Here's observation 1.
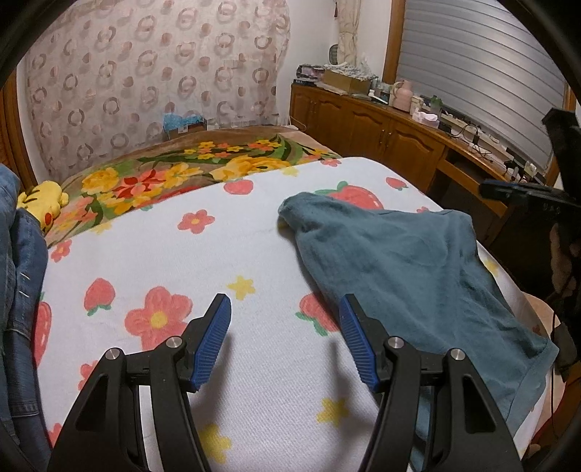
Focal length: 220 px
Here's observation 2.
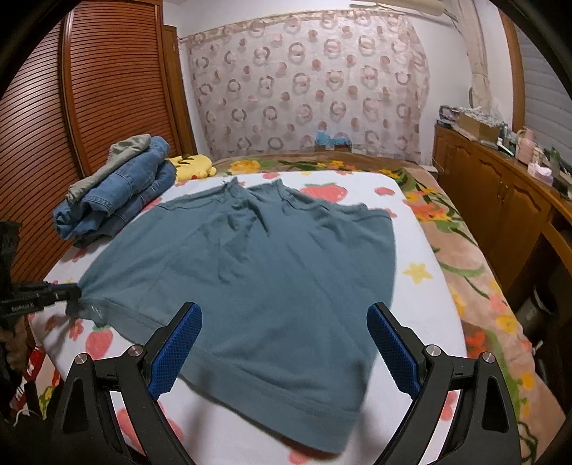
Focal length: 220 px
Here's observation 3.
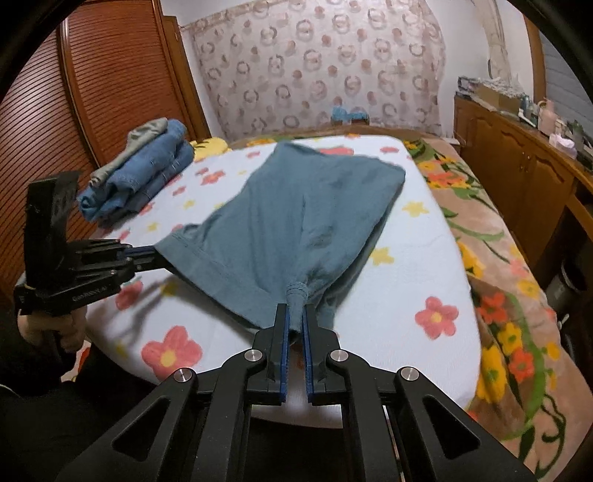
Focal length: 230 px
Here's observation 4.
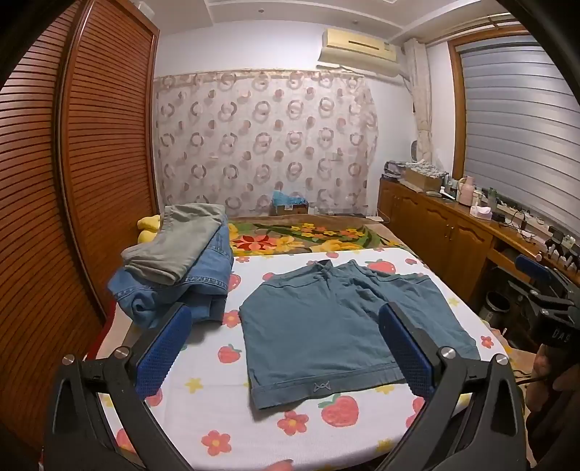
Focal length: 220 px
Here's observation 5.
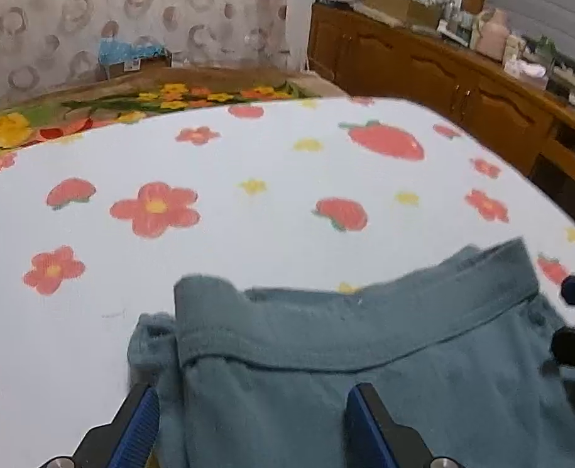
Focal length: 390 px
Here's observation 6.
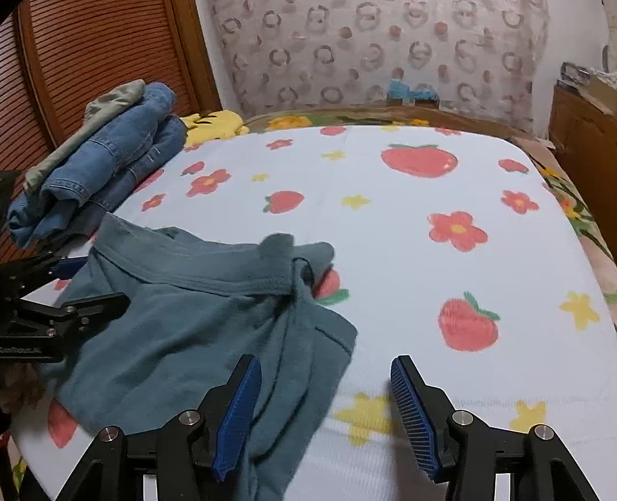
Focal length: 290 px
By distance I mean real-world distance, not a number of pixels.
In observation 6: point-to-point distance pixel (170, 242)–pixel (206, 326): 91 mm
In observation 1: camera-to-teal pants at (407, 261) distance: 163 mm
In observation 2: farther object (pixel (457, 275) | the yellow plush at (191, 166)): The yellow plush at (191, 166)
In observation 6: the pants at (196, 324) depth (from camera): 145 mm
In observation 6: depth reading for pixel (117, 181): 326 mm
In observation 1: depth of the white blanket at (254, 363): 120 mm
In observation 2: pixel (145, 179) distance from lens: 395 mm
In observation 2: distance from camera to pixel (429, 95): 1367 mm
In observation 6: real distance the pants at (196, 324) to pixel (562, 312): 216 mm
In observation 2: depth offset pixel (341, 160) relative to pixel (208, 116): -623 mm
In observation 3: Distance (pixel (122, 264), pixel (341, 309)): 207 mm
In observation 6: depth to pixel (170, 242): 205 mm
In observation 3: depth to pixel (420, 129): 1634 mm
